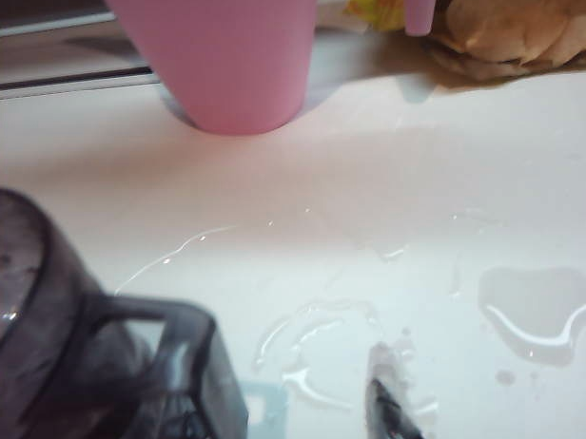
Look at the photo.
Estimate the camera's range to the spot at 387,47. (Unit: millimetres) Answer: Estimated at 334 millimetres.
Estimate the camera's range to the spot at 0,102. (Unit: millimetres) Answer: Estimated at 393 millimetres.
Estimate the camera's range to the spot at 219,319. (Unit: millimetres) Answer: Estimated at 192 millimetres.
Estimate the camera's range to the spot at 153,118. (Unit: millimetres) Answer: Estimated at 322 millimetres.
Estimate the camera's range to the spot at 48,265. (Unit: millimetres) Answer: Estimated at 89 millimetres.
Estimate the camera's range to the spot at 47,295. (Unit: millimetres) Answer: Estimated at 86 millimetres.
